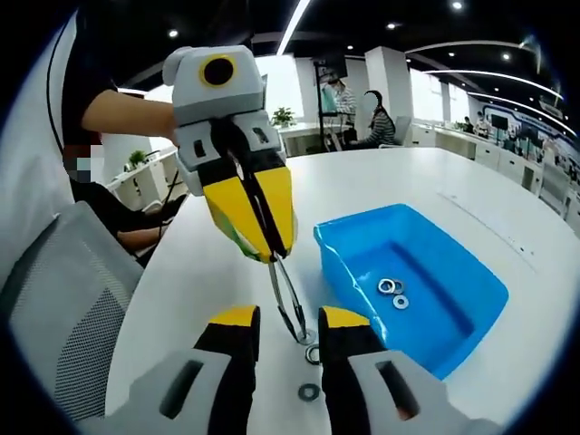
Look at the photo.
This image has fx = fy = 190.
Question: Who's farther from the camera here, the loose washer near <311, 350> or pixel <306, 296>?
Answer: pixel <306, 296>

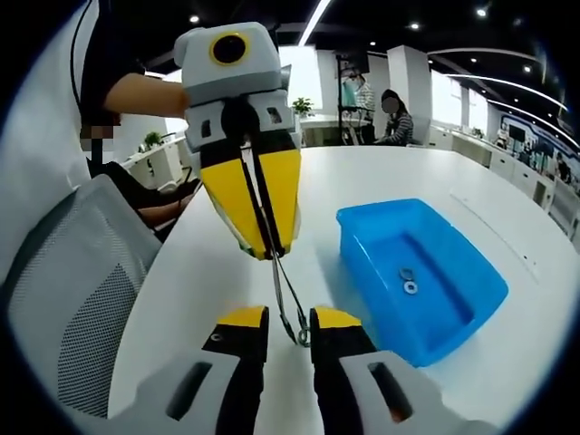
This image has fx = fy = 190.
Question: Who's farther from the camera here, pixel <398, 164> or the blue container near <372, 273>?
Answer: pixel <398, 164>

